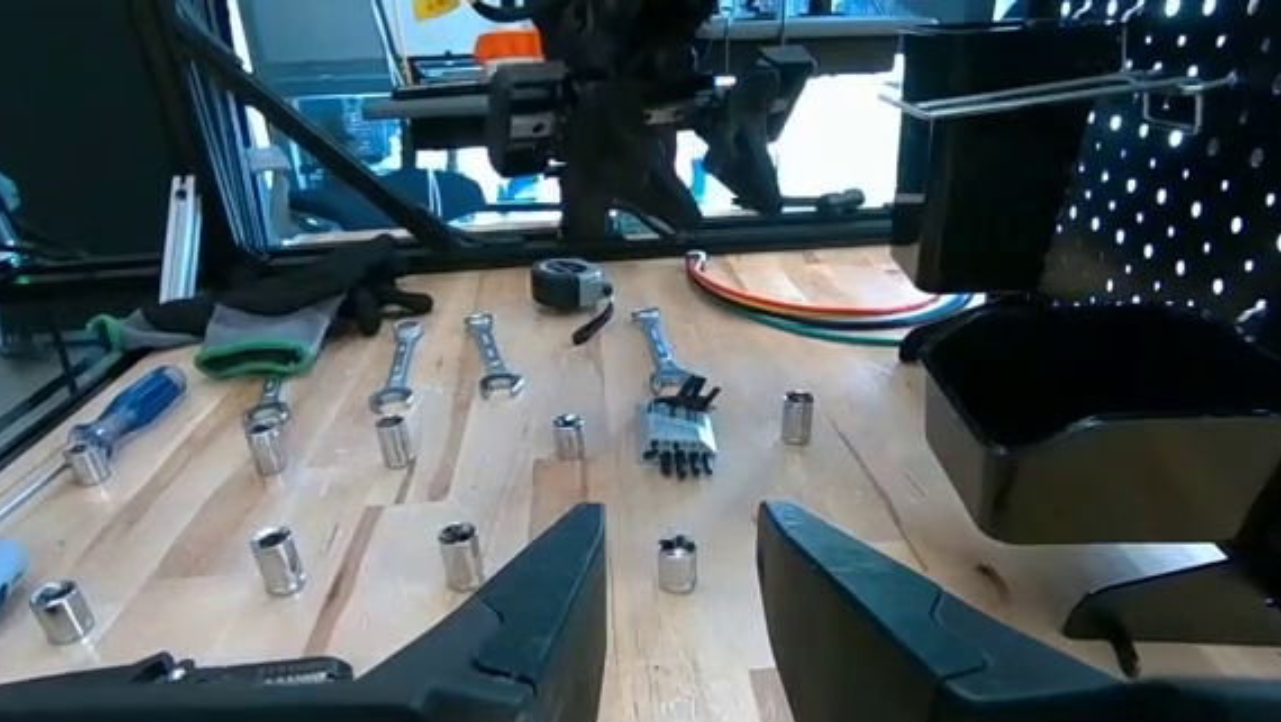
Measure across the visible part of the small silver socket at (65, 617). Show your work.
Real size ~ 2.7 cm
Edges: (47, 582), (76, 639)
Apparent size = sqrt((76 - 47)**2 + (639 - 582)**2) = 64 px
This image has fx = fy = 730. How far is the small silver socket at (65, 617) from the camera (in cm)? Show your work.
Distance = focal length * real size / apparent size = 730 * 2.7 / 64 = 30.8 cm
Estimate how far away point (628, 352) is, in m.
0.534
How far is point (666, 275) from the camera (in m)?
0.683
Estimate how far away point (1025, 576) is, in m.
0.312
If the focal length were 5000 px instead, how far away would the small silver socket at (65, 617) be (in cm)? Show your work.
Distance = focal length * real size / apparent size = 5000 * 2.7 / 64 = 210.9 cm
